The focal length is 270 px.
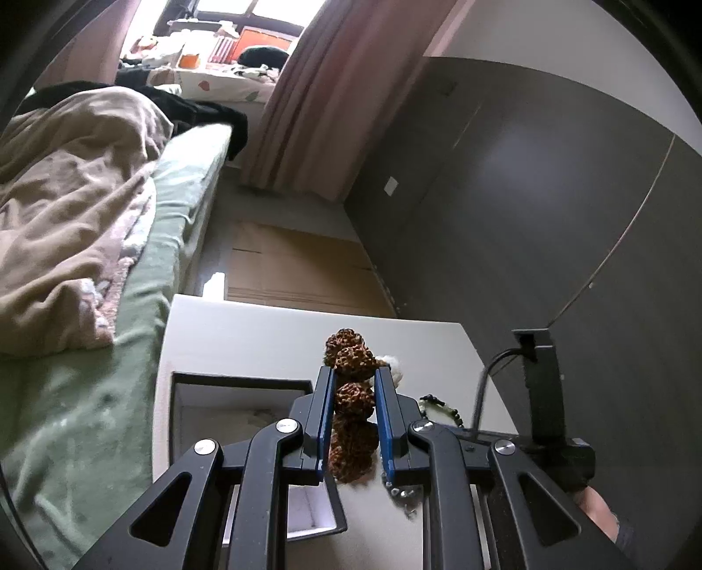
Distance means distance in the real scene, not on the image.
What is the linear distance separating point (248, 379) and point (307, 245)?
111.5 centimetres

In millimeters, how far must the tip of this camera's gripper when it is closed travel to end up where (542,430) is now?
137

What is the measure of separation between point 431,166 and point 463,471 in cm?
119.1

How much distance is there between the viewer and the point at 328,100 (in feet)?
3.63

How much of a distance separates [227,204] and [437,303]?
1094 millimetres

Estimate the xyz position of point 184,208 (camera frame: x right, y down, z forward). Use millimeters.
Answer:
(-293, -167, 382)

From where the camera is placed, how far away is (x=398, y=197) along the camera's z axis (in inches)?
47.25

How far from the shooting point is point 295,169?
4.508 ft

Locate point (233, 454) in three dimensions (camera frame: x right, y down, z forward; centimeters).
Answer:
(-3.6, 4.5, 6.7)

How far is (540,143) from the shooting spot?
1.891 ft

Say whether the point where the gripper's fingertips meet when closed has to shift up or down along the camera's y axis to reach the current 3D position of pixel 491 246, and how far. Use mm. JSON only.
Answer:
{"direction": "up", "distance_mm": 218}

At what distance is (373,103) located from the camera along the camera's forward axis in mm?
1155

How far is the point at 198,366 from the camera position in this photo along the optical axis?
21.1cm

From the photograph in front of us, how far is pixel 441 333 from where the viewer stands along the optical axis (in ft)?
1.33

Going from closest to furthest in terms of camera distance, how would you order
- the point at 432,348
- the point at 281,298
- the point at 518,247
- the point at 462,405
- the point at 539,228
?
the point at 462,405 < the point at 432,348 < the point at 539,228 < the point at 518,247 < the point at 281,298

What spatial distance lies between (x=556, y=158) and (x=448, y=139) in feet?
1.66

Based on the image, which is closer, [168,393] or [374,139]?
[168,393]

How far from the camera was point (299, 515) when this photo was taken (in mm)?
158

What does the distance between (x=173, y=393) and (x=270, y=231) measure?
115.4 centimetres

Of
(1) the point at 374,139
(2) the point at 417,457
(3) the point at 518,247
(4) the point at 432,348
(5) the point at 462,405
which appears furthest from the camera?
(1) the point at 374,139

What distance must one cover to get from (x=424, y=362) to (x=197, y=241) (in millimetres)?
535

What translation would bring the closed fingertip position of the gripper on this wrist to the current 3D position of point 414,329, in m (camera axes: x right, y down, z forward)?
(0.090, 0.001, 0.255)

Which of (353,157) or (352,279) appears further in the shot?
(353,157)

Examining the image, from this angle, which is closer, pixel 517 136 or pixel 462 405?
pixel 462 405

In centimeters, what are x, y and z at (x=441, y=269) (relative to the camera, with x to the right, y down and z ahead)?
(32.2, -12.9, 94.7)

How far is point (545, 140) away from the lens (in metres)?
0.56

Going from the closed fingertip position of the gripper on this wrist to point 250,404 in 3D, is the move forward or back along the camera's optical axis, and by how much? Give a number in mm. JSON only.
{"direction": "forward", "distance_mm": 60}
